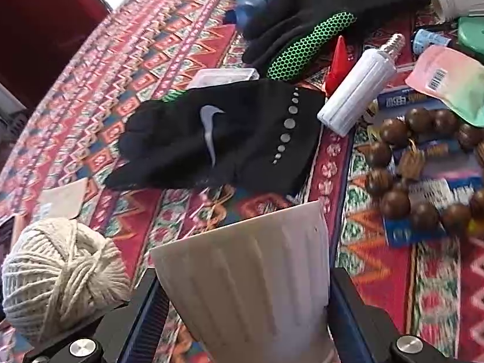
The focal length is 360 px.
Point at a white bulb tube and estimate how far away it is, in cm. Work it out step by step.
Location: (356, 84)
Opposite edges: (350, 70), (379, 93)
Size in pixels = sqrt((379 - 350)**2 + (93 - 70)**2) = 37 px
True size ~ 2.8 cm
Distance from the camera = focal length * true size / size in pixels = 360 * 2.8 / 37 = 27.2 cm
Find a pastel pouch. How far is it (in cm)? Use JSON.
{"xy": [464, 84], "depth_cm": 22.7}
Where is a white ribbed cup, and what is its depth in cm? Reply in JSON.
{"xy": [254, 299], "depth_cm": 9.1}
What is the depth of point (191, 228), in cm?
28.9
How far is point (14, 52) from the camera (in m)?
1.463
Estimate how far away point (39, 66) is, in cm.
161.2
